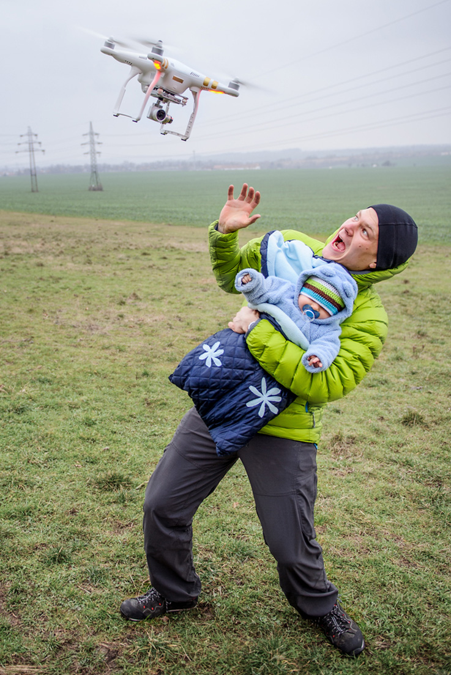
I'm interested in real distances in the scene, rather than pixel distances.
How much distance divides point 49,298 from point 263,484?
8400 millimetres

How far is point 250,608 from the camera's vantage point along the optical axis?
3034mm

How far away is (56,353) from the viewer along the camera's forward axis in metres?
7.10

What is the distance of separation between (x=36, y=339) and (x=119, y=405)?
2.68 m

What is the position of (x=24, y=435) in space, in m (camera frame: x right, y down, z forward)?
(-1.88, 0.92, 4.88)

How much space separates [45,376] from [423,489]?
437 centimetres

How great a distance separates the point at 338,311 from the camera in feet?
7.76

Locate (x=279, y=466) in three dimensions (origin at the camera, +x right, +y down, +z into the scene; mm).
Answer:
(262, 622, 2500)

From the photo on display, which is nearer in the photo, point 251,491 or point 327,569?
point 327,569

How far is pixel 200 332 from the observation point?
26.9 ft

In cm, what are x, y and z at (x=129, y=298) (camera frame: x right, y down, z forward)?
(-188, -77, 1018)

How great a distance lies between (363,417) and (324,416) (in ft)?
1.38

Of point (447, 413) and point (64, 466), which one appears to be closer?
point (64, 466)

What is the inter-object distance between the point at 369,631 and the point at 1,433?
358cm

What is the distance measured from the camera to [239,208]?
278 cm

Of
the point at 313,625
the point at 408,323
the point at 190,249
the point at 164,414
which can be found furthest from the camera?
the point at 190,249

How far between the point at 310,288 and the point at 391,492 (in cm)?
262

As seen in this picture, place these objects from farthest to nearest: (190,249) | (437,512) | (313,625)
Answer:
(190,249) > (437,512) > (313,625)

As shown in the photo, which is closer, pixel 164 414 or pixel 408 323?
pixel 164 414

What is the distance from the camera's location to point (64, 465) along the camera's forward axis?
4.42m

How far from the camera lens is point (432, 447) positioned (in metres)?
4.94

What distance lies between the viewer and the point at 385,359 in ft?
24.0

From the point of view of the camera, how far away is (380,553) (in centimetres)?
352
